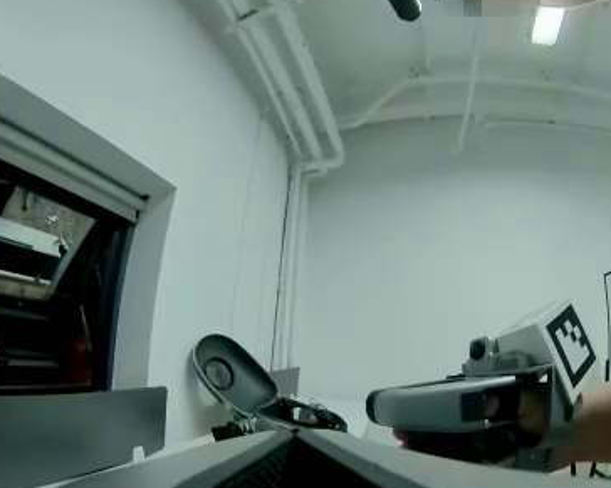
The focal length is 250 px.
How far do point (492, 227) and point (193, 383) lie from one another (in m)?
2.425

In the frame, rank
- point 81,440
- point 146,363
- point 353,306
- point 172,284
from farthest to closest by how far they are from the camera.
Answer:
point 353,306, point 172,284, point 146,363, point 81,440

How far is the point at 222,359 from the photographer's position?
1096 millimetres

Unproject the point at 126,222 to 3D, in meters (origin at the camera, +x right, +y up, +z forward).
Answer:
(-0.782, 0.129, 0.999)

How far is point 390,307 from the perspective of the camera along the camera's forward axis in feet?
6.283

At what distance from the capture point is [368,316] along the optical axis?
1.940 meters

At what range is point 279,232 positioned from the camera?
6.736ft

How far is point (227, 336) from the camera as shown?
123.9 centimetres

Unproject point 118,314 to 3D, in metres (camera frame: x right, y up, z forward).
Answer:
(-0.785, -0.259, 0.878)

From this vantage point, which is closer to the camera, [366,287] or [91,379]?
[91,379]

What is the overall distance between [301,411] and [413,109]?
273.9cm

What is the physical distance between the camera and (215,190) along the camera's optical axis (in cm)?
128.5

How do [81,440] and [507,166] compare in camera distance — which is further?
[507,166]

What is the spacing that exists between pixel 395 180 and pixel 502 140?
1.243 meters

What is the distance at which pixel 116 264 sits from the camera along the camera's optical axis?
94.6 centimetres

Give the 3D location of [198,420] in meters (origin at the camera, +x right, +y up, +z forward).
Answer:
(-0.497, -0.788, 0.915)

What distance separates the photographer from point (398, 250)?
207.9cm

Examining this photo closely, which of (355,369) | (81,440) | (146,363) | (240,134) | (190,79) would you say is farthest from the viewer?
(355,369)

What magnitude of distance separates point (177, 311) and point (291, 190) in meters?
1.594

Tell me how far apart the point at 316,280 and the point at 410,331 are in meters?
0.891

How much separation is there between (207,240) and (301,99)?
129.3cm

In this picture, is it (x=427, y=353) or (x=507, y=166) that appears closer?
(x=427, y=353)

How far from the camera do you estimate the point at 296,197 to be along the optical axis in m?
2.257
